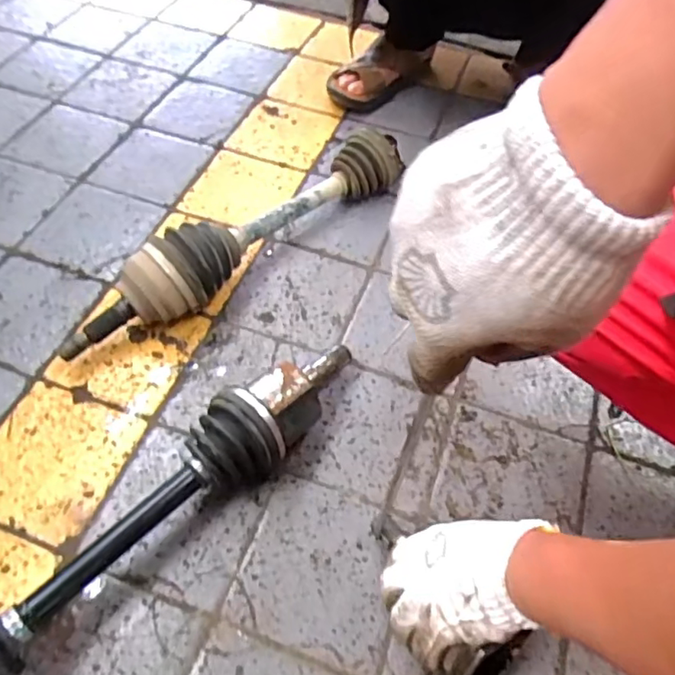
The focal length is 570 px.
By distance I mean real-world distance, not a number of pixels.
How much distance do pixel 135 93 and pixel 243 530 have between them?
80.5 centimetres

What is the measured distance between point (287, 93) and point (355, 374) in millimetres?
585

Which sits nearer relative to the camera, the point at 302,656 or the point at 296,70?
the point at 302,656

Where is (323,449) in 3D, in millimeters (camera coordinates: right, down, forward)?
(-15, 121, 621)

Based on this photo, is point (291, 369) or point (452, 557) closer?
point (452, 557)

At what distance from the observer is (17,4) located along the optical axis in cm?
122.1

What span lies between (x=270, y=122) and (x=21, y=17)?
65.8 cm

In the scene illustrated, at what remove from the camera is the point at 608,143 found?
7.70 inches

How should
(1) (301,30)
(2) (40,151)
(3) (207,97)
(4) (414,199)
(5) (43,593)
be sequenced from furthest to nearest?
1. (1) (301,30)
2. (3) (207,97)
3. (2) (40,151)
4. (5) (43,593)
5. (4) (414,199)

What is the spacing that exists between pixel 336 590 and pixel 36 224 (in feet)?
2.105

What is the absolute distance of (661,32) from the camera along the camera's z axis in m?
0.187

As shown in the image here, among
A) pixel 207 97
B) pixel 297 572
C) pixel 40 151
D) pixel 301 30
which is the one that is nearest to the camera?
pixel 297 572

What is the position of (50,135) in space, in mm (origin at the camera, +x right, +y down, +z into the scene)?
(-466, -327, 929)

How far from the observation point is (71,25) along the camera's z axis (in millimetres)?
1162

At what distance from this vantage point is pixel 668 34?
18.5 cm

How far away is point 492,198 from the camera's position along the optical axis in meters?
0.215

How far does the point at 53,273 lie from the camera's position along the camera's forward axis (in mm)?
754

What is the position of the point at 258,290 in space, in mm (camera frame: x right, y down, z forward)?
(-103, -61, 747)

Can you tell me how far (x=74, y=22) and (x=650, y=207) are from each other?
4.308ft

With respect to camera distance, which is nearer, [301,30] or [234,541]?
[234,541]

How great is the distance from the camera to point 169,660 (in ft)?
1.637

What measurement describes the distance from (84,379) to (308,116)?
0.581 m

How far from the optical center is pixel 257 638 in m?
0.513
